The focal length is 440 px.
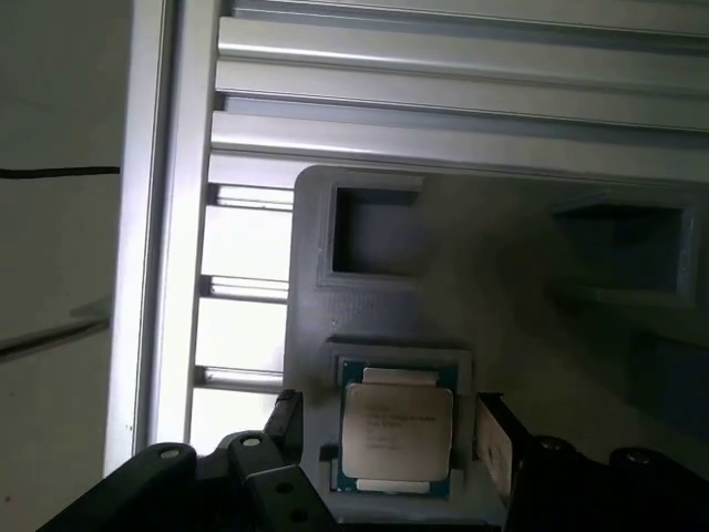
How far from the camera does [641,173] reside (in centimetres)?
18.7

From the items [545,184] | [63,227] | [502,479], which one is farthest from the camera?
[63,227]

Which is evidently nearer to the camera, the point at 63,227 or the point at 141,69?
the point at 141,69

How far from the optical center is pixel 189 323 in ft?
0.619

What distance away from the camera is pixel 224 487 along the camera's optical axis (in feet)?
0.328

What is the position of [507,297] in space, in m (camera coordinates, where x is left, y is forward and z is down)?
(-0.063, 0.181, 0.011)

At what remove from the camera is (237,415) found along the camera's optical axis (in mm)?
190

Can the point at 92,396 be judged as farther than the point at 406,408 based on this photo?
Yes

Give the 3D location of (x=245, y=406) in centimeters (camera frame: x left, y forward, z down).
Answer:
(4.8, 19.0, 5.9)

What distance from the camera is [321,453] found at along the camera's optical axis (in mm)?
181

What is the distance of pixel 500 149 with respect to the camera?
18.6 centimetres

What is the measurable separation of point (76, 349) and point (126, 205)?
102.4 centimetres

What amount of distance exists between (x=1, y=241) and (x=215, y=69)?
112.5 centimetres

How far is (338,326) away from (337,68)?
0.109 meters

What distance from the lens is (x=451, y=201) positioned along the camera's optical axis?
0.180 meters

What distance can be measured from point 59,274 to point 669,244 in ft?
3.858

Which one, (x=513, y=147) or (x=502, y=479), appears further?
(x=513, y=147)

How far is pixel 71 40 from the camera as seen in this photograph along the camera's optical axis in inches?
39.35

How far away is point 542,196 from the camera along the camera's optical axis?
180 millimetres

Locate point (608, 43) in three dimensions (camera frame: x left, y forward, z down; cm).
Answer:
(-10.9, 18.6, -9.8)

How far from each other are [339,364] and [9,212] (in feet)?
3.838

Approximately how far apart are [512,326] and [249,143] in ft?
0.443

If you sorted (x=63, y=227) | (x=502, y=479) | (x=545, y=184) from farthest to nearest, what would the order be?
(x=63, y=227) → (x=545, y=184) → (x=502, y=479)
